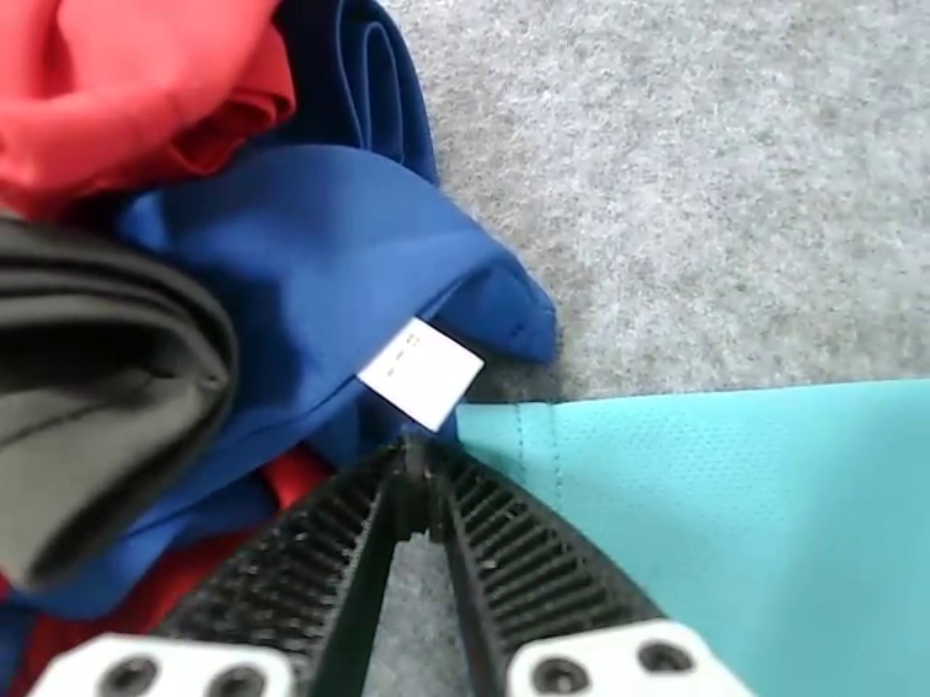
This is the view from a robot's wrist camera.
(1) Range to the white tag at column 425, row 371? Say it as you would aloud.
Solution: Eleven centimetres
